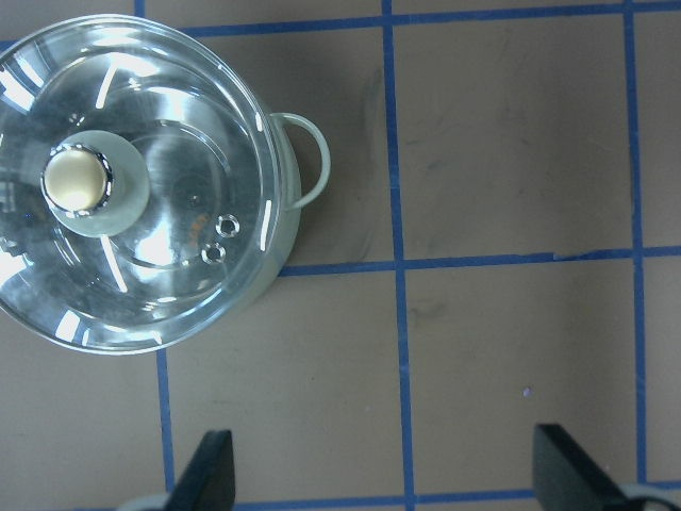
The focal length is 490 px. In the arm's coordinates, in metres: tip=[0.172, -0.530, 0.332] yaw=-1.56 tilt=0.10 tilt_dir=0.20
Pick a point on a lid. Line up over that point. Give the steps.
Lid: at (140, 178)
Spot straight below the gripper: (362, 316)
Error right in the image ≈ -0.149 m
Error up in the image ≈ 0.113 m
Image right, in the arm's axes = (cos(yaw), sin(yaw)) = (cos(-1.56), sin(-1.56)) = (0.011, -1.000)
Image up, in the arm's axes = (-sin(yaw), cos(yaw)) = (1.000, 0.011)
Move = error right × image right + error up × image up = -0.149 × (0.011, -1.000) + 0.113 × (1.000, 0.011) = (0.111, 0.150) m
New position = tip + move = (0.172, -0.530) + (0.111, 0.150) = (0.283, -0.380) m
Distance to move = √(0.111² + 0.150²) = 0.187 m
Lined up before the move (within 0.02 m)? 0.187 ≥ 0.02, so no
